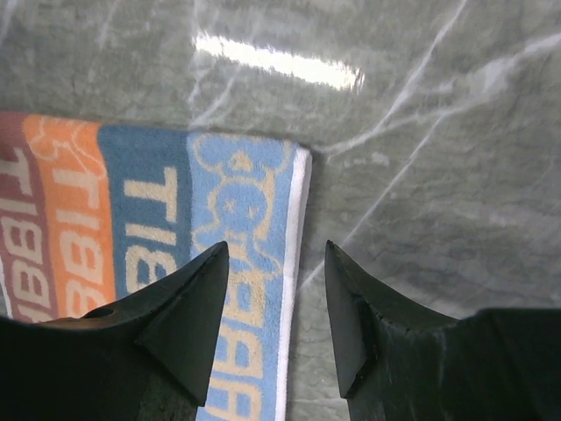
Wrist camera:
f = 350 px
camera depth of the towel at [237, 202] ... 19 cm
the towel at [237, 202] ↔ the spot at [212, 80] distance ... 7 cm
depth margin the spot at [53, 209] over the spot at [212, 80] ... 6 cm
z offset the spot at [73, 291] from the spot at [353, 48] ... 10 cm
